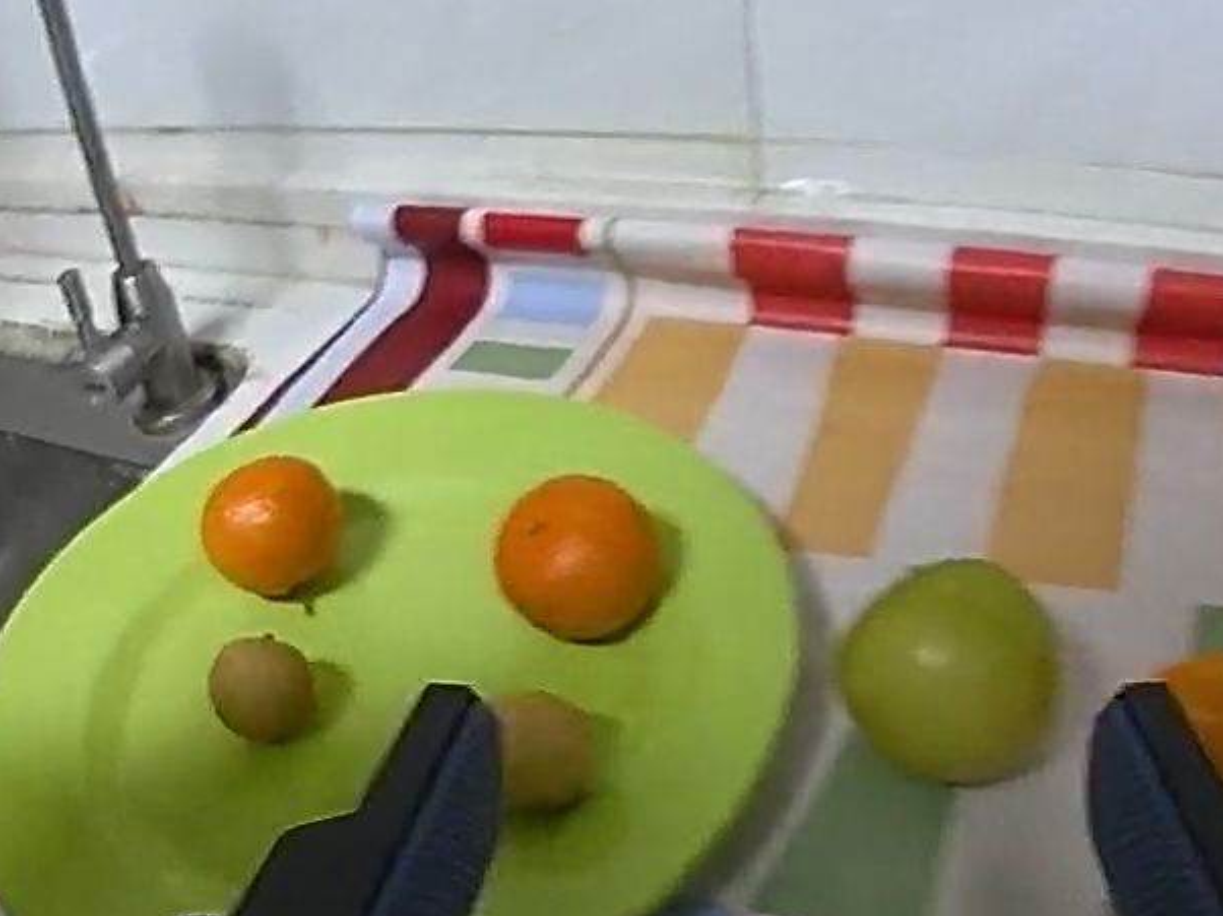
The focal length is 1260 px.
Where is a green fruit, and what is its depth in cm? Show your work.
Location: (951, 663)
Edges: (838, 671), (1057, 671)
Apparent size = 1057 - 838 = 219 px
Physical size ≈ 4.7 cm
Distance from the camera = focal length · physical size / apparent size = 1260 · 4.7 / 219 = 27.0 cm
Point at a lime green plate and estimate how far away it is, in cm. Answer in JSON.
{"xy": [116, 811], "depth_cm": 25.8}
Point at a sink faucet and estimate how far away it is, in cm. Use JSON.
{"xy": [149, 360], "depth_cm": 42.7}
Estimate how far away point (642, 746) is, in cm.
27.3
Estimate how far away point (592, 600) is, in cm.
29.5
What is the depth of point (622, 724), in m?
0.283
